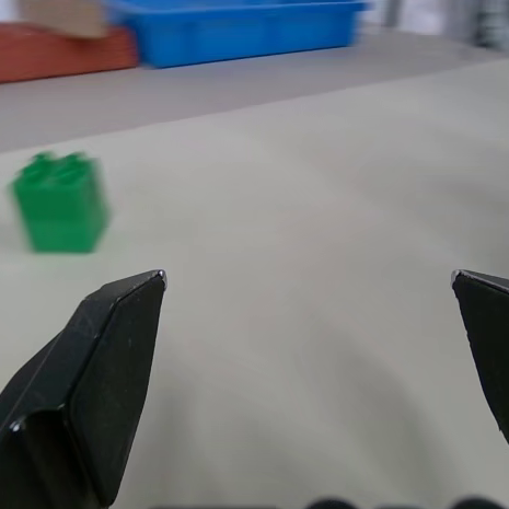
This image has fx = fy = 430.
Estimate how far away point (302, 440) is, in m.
0.134
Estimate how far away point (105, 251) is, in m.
0.216
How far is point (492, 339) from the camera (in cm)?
8.8
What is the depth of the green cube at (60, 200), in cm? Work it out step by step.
Physical span ~ 5.0 cm
Edges: (48, 154), (74, 252)
Span in the image = sqrt((74 - 48)**2 + (252 - 154)**2) = 101 px
Depth = focal length * physical span / span in the image = 430 * 5.0 / 101 = 21.3 cm
